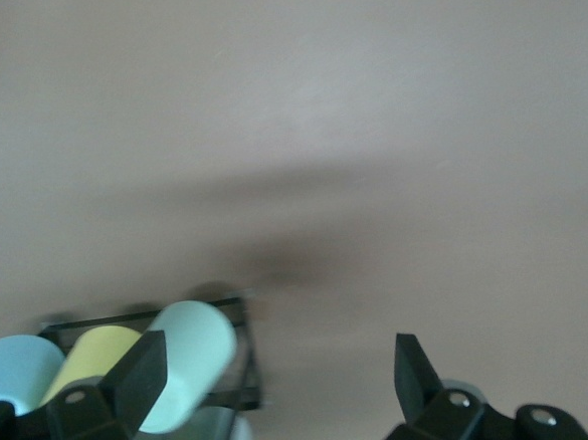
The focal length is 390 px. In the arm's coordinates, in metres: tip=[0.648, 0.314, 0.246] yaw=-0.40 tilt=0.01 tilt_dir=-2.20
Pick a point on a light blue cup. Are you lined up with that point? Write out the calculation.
Light blue cup: at (22, 362)
Going straight down, the gripper lands at: (298, 227)
Offset right in the picture ≈ -0.238 m
Offset up in the picture ≈ -0.100 m
Picture right, in the arm's axes = (cos(yaw), sin(yaw)) = (cos(-0.40), sin(-0.40)) = (0.921, -0.389)
Picture up, in the arm's axes = (-sin(yaw), cos(yaw)) = (0.389, 0.921)
Move = offset right × picture right + offset up × picture up = -0.238 × (0.921, -0.389) + (-0.100) × (0.389, 0.921) = (-0.258, 0.000) m
New position = tip + move = (0.648, 0.314) + (-0.258, 0.000) = (0.390, 0.314) m
Distance to move = √((-0.258)² + 0.000²) = 0.258 m
Lined up (within 0.02 m)? 0.258 ≥ 0.02, so no
